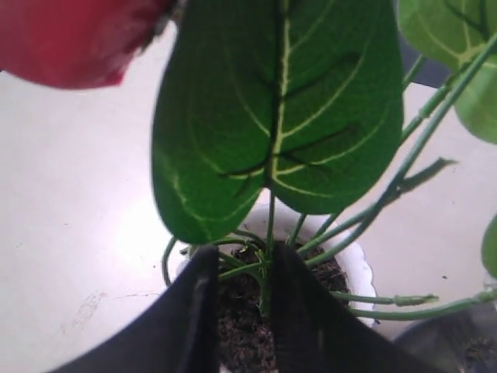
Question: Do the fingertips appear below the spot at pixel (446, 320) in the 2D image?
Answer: no

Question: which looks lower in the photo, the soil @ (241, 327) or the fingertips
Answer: the soil @ (241, 327)

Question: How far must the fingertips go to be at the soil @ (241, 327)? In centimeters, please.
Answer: 15.4 cm

